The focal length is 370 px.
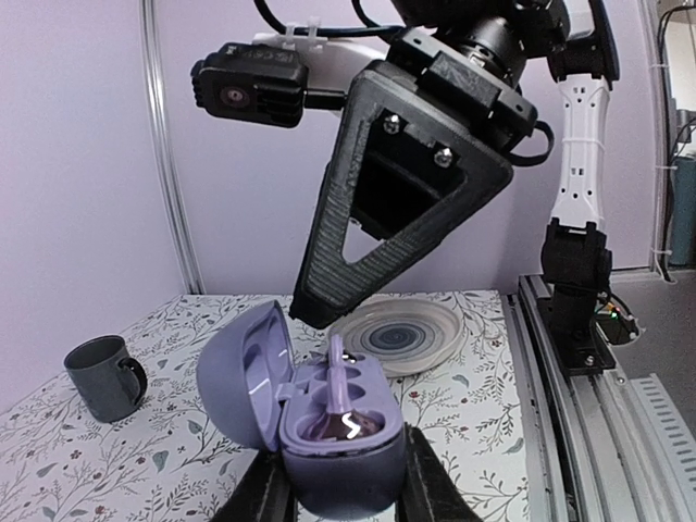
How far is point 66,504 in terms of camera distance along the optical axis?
9.57 inches

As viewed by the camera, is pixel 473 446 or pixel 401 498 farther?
pixel 473 446

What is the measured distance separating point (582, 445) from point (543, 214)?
1.475ft

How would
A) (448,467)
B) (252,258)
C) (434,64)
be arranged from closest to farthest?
(434,64) → (448,467) → (252,258)

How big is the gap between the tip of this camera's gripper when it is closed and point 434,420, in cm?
28.7

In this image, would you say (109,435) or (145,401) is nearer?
(109,435)

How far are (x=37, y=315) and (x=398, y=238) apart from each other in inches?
25.79

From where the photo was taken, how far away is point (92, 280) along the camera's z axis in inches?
23.53

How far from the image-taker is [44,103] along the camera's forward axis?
0.473 meters

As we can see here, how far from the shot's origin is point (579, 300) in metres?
0.393

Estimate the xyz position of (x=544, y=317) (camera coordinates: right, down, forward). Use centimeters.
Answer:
(28.6, 8.7, 47.5)

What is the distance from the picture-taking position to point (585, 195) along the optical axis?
359 millimetres

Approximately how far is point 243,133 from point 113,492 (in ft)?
2.174

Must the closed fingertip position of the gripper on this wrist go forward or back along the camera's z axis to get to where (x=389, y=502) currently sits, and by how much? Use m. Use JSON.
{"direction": "back", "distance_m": 0.026}

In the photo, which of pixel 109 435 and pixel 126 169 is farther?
pixel 126 169

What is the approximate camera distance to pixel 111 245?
25.33 inches

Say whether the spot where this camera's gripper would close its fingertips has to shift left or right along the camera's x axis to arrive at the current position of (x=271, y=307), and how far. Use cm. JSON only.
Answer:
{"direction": "left", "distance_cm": 2.1}

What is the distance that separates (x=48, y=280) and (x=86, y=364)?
0.728 ft

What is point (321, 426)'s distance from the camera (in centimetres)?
7.0

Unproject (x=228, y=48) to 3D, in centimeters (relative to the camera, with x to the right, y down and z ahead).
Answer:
(-5.2, -9.2, 14.2)

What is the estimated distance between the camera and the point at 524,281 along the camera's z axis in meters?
0.629

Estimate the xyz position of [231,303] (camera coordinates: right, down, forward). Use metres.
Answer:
(-0.232, 0.096, 0.728)

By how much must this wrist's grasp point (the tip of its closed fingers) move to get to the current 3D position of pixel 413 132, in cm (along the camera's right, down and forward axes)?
(2.3, -9.5, 2.8)

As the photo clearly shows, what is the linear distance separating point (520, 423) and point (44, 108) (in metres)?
0.847

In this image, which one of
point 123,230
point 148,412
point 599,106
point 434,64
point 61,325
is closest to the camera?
point 434,64

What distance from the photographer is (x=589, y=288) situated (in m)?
0.372

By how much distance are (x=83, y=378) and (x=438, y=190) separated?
0.442 m
